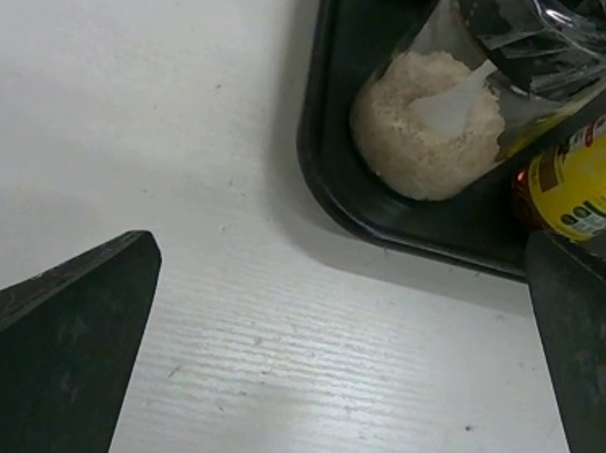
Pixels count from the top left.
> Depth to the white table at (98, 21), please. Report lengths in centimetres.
about 24.3cm
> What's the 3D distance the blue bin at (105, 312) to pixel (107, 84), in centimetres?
no blue bin in this image
